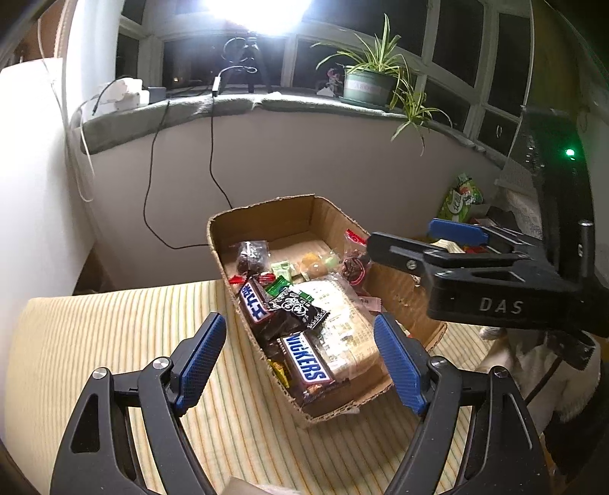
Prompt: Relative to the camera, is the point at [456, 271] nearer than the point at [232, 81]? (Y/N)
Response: Y.

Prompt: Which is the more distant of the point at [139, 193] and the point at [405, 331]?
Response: The point at [139, 193].

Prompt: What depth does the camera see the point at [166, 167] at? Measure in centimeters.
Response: 42.4 cm.

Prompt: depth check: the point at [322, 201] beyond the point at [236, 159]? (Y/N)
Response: N.

